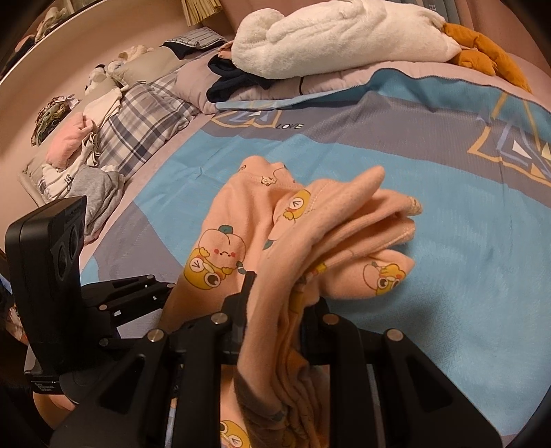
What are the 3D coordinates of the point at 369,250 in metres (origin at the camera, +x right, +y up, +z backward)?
(0.045, -0.012, -0.096)

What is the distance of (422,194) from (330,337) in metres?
0.169

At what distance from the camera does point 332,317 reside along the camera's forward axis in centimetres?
8.4

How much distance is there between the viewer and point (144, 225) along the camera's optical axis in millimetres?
333

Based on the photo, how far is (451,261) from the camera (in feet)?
0.401

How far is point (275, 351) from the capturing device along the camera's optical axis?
0.243ft

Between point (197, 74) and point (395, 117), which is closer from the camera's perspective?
point (395, 117)

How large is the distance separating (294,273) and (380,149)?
0.735 ft

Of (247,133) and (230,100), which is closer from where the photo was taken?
(247,133)

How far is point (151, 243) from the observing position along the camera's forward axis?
289 millimetres

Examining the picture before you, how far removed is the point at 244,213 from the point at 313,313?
79 mm

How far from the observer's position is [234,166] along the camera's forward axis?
1.079 feet

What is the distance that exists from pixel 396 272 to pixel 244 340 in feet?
0.270

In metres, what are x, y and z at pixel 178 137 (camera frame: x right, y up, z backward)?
(-0.341, 0.306, -0.629)

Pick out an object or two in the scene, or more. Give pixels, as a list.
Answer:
- fluffy white blanket (338,38)

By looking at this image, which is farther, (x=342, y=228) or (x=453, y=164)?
(x=453, y=164)

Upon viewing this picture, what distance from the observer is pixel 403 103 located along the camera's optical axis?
270 mm

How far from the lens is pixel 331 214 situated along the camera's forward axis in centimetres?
8.1
